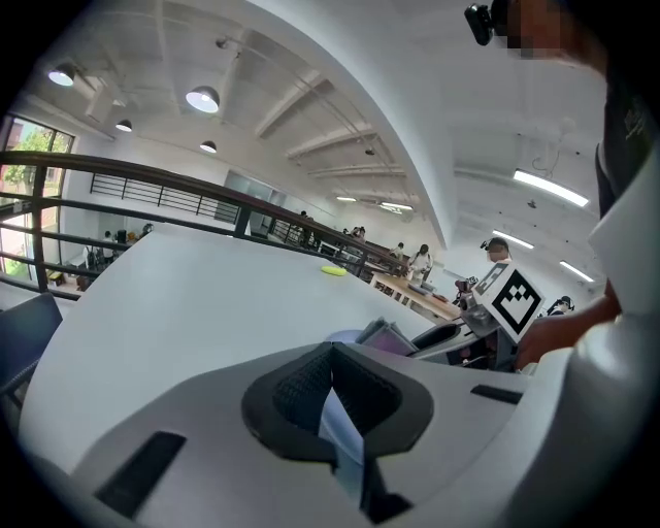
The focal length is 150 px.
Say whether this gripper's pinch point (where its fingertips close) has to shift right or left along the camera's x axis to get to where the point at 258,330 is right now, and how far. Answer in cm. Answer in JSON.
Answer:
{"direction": "left", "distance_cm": 12.5}

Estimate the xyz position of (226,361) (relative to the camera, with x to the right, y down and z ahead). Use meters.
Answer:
(-0.127, 0.118, 0.153)

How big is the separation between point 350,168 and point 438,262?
14.777 feet

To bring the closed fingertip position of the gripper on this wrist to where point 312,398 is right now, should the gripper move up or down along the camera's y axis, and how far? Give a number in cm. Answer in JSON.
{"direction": "down", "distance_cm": 2.6}

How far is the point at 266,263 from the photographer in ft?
1.857

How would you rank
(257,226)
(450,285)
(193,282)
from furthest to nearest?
(257,226)
(450,285)
(193,282)

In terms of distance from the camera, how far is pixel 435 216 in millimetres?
2727

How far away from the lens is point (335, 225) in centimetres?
602.3

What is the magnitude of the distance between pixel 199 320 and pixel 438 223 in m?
3.943

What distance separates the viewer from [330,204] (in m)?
6.036

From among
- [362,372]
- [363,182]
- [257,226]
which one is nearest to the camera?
[362,372]

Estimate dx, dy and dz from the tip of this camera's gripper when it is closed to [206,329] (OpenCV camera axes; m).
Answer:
(-0.186, 0.039, 0.072)

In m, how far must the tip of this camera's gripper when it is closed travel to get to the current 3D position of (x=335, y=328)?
0.235

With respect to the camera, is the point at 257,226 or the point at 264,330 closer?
the point at 264,330

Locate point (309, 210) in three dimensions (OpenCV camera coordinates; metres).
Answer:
(-0.789, -2.189, 5.958)

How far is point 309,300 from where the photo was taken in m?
0.415

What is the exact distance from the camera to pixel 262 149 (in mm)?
4941

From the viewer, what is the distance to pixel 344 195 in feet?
19.550

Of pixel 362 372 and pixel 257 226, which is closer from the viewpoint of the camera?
pixel 362 372

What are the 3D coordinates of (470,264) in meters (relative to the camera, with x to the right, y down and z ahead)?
(4.753, -0.049, 4.209)

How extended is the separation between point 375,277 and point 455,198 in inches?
153.50

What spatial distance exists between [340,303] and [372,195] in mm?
5989

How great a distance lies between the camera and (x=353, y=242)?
152.6 centimetres

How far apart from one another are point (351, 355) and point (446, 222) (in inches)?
178.95

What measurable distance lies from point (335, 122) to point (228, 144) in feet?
13.089

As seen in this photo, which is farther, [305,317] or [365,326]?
[365,326]

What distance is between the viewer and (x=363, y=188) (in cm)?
570.3
